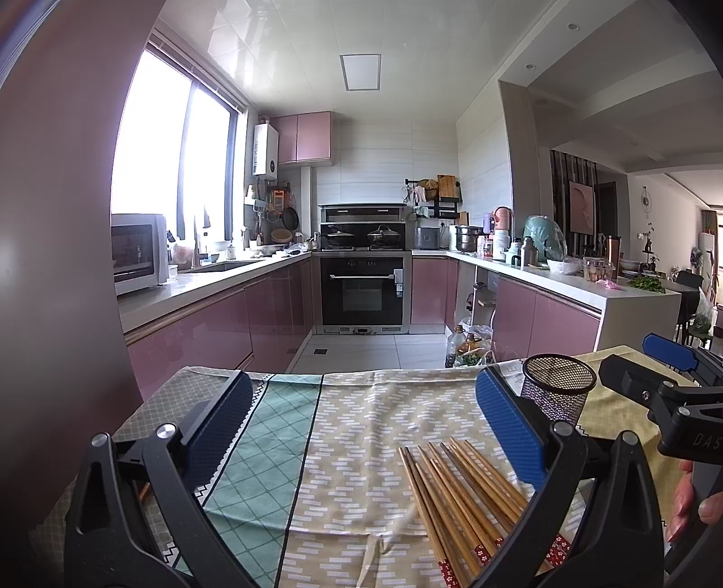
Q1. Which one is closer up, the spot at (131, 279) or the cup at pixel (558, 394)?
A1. The cup at pixel (558, 394).

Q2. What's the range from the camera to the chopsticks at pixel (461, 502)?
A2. 18.4 cm.

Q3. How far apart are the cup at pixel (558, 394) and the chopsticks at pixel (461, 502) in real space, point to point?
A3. 13.3 cm.

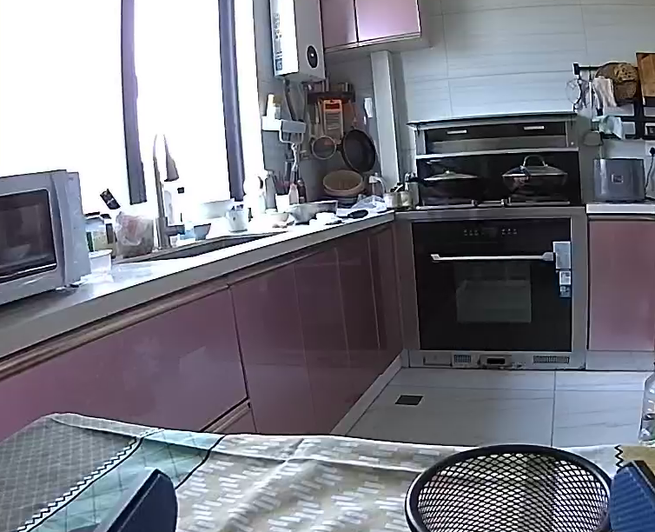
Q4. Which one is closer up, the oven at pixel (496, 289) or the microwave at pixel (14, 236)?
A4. The microwave.

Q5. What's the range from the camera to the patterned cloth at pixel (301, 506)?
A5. 36.4 cm.

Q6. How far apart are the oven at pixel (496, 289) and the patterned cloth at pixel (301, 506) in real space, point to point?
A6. 221.8 cm.

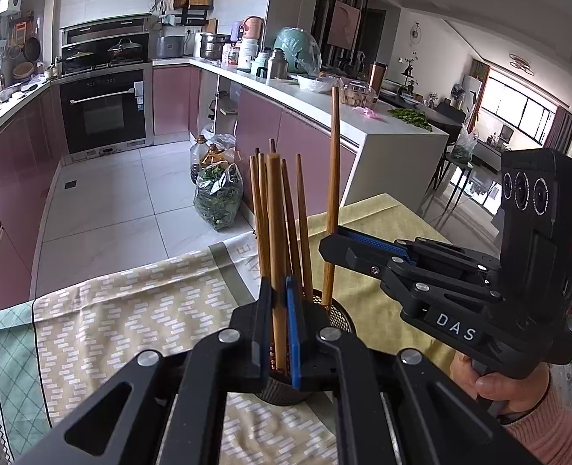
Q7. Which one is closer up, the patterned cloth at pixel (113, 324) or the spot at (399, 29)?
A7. The patterned cloth at pixel (113, 324).

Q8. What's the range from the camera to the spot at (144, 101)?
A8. 179.0 cm.

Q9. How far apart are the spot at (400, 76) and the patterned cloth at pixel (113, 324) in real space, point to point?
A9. 512.7 cm.

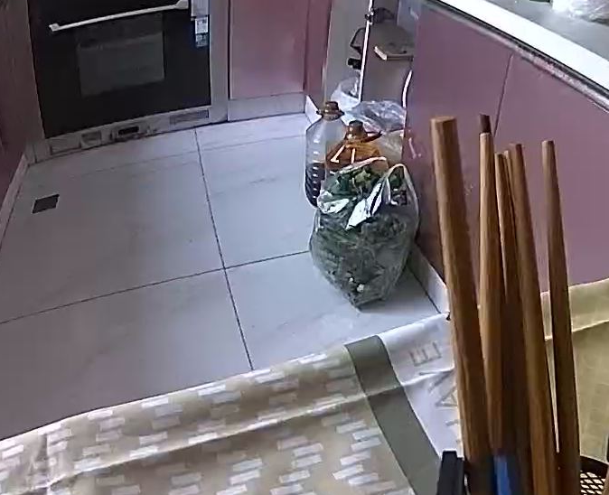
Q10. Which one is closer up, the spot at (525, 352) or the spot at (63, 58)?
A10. The spot at (525, 352).

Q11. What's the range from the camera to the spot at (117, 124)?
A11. 229.5 cm.

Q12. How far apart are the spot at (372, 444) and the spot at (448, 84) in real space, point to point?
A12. 103.4 cm.

